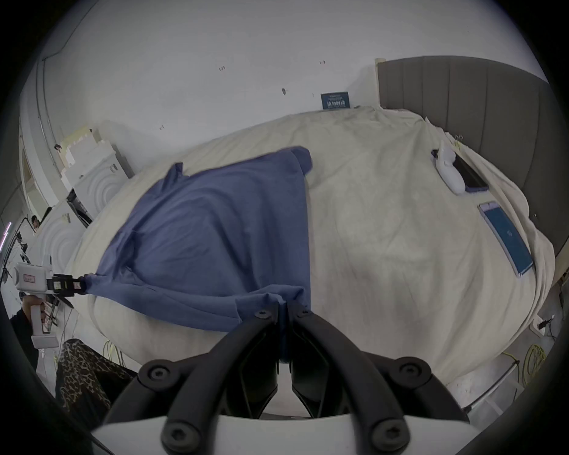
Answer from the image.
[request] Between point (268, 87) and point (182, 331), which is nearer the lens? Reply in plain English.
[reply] Point (182, 331) is closer to the camera.
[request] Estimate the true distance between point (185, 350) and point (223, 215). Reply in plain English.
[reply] approx 21.7 cm
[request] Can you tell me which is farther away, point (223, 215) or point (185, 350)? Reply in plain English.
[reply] Looks like point (223, 215).
